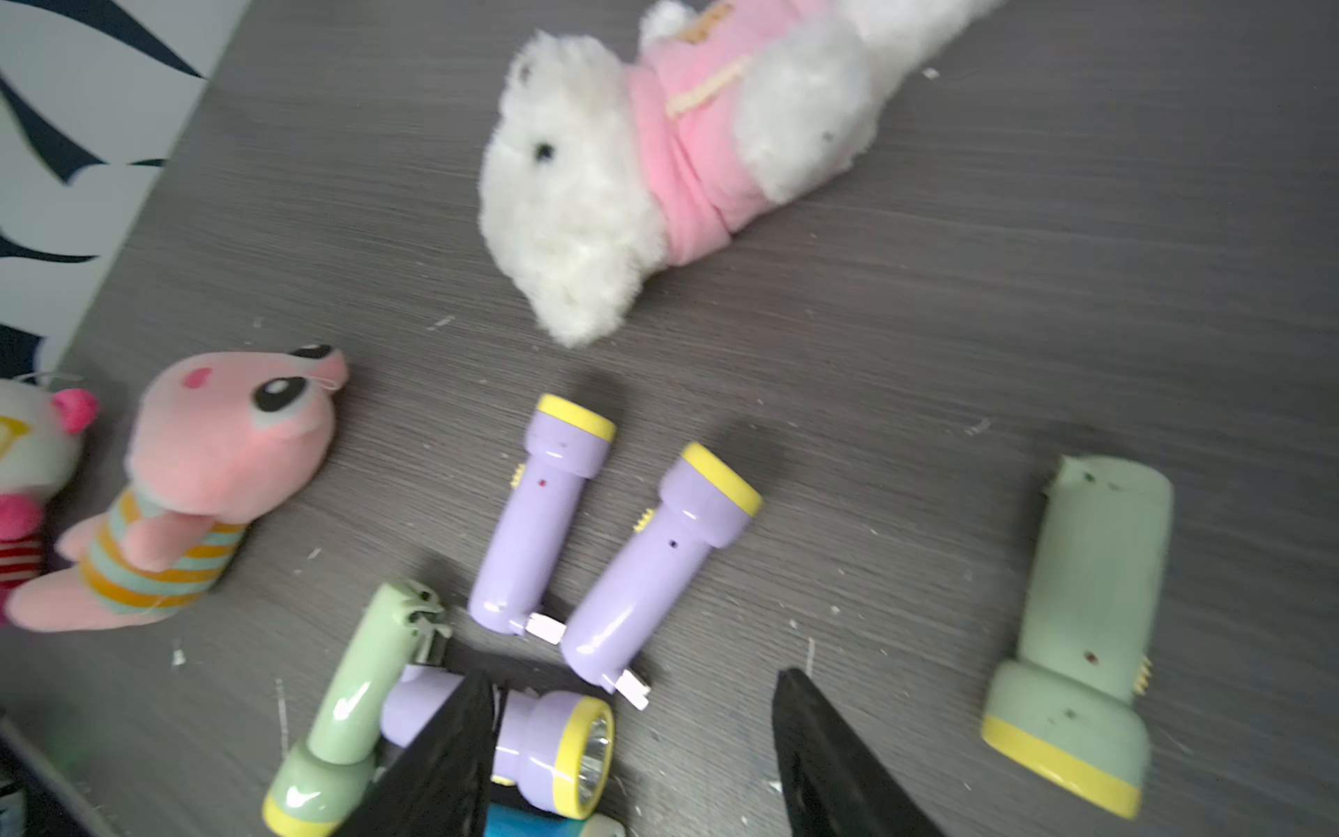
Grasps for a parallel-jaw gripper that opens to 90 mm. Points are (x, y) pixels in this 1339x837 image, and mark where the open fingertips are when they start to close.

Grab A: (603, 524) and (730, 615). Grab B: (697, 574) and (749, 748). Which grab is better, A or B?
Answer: A

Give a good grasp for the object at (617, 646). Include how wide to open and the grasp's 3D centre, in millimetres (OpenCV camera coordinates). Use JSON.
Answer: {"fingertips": [[622, 534], [708, 604]], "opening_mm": 58, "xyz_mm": [10, 72, 251]}

